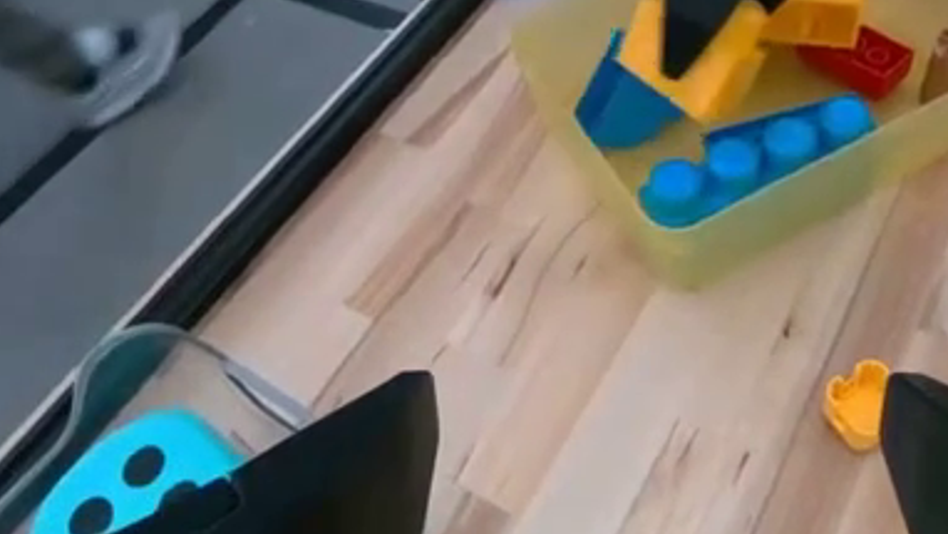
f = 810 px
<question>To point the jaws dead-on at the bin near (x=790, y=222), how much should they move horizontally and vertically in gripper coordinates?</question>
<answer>93mm right, then 66mm down</answer>
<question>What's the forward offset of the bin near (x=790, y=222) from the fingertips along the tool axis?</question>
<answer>319mm</answer>
